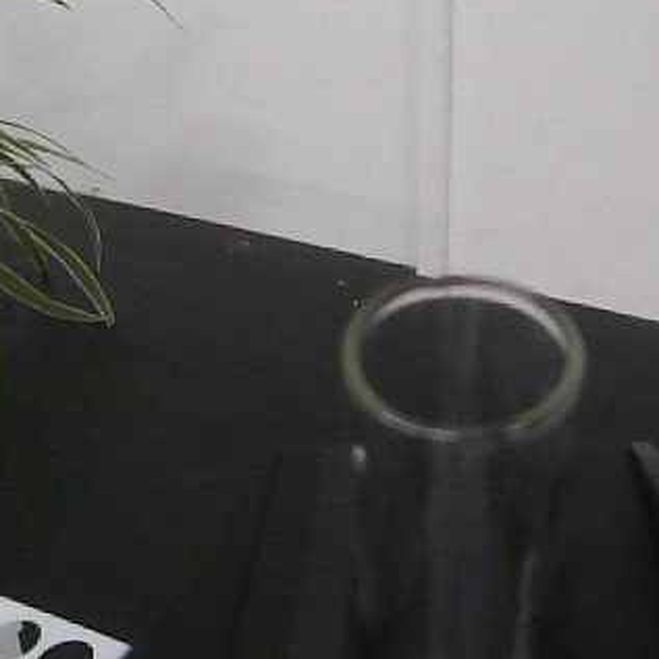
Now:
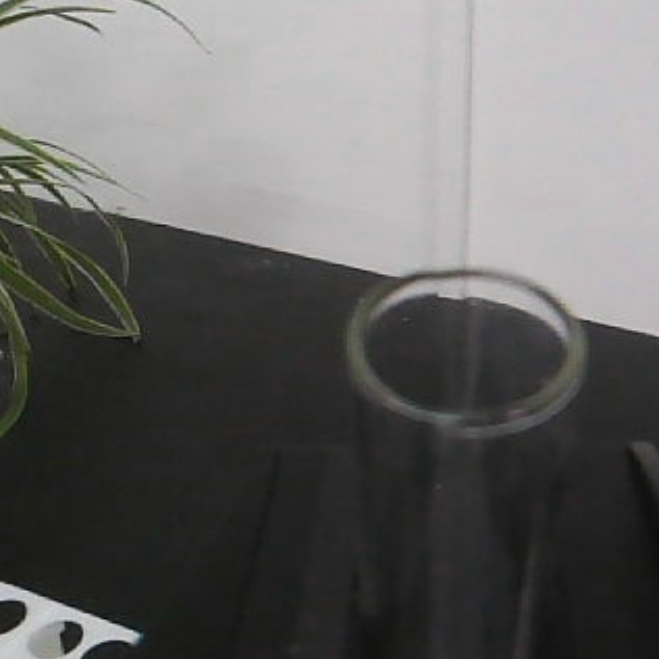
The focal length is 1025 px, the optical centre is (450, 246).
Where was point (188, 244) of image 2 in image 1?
[163, 226]
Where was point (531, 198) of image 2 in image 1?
[512, 178]
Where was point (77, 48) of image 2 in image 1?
[45, 25]
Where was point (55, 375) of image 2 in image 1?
[24, 361]
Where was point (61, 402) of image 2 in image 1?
[30, 389]
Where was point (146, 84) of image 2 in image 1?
[118, 62]
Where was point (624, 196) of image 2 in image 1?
[607, 175]
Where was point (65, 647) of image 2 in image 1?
[22, 648]
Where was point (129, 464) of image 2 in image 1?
[100, 453]
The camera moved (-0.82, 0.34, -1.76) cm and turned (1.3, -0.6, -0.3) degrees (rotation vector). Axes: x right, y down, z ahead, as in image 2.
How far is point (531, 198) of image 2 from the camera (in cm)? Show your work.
Match in image 1: (512, 178)
Lens distortion: small
Without the rotation = (512, 178) rotated by (-1.3, 0.6, 0.3) degrees = (523, 202)
Disparity in x = 523 − 531 = -8 px, too small to triangulate
Depth ≈ 91.0 cm
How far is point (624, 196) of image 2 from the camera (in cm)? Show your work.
Match in image 1: (607, 175)
Lens distortion: small
Without the rotation = (607, 175) rotated by (-1.3, 0.6, 0.3) degrees = (618, 199)
Disparity in x = 618 − 624 = -6 px, too small to triangulate
Depth ≈ 87.1 cm
